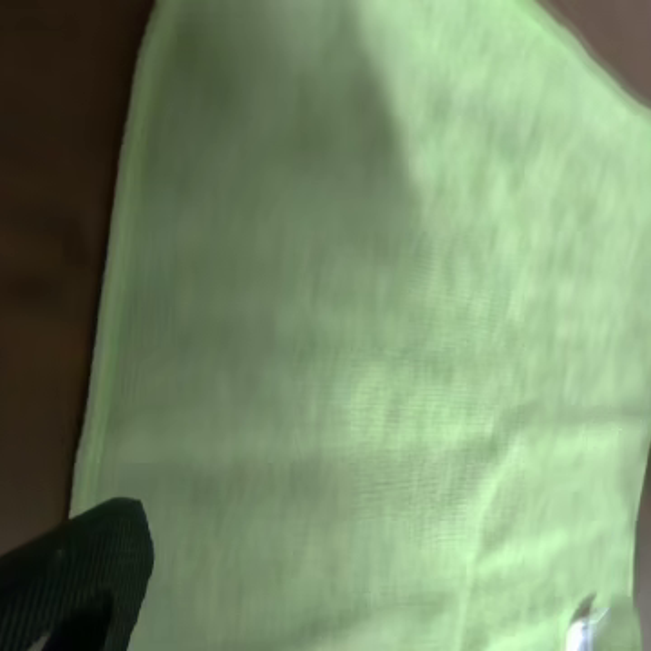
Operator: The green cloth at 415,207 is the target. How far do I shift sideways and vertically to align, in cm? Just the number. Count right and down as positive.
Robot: (+0, -2)
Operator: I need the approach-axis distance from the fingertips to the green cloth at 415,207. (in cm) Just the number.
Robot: 13
